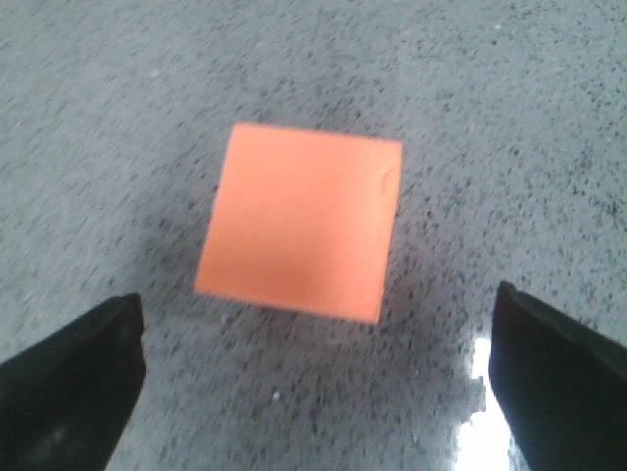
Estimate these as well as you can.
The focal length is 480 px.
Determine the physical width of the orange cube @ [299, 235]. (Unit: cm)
6.1 centimeters.
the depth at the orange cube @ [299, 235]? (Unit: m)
0.160 meters.
